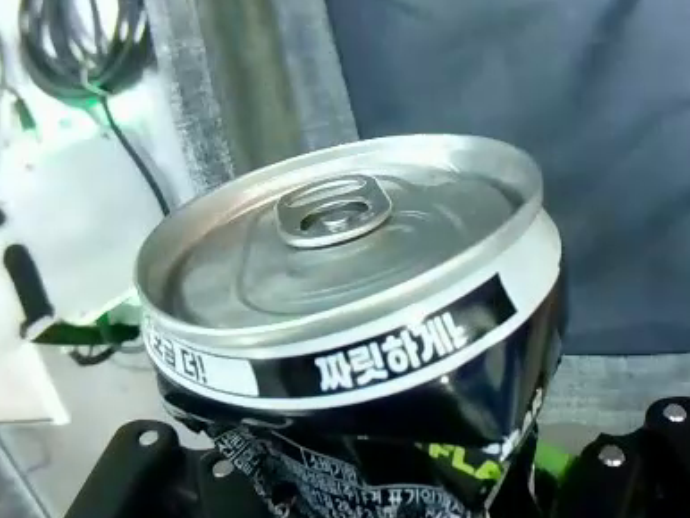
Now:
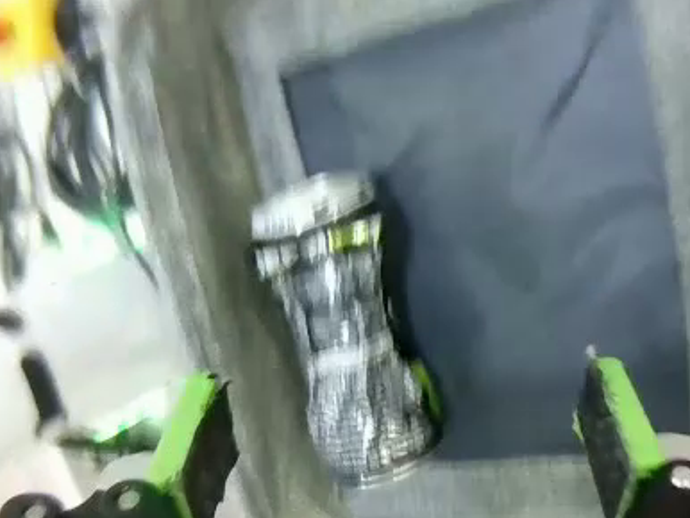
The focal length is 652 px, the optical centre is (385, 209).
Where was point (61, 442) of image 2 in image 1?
[39, 337]
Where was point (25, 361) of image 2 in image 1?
[10, 260]
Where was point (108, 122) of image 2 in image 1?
out of view
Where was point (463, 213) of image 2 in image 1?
[510, 107]
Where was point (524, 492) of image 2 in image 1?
[548, 392]
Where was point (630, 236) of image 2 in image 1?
[679, 143]
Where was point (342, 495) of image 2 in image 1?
hidden
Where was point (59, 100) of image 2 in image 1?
out of view
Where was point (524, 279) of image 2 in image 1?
[568, 179]
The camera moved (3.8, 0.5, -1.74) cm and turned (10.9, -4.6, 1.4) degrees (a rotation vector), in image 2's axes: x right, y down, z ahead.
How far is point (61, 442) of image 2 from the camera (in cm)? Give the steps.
Match in image 1: (39, 337)
Lens distortion: too large to triangulate
Estimated depth ≈ 55.1 cm
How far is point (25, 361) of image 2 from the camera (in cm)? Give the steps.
Match in image 1: (10, 260)
Lens distortion: too large to triangulate
Estimated depth ≈ 40.8 cm
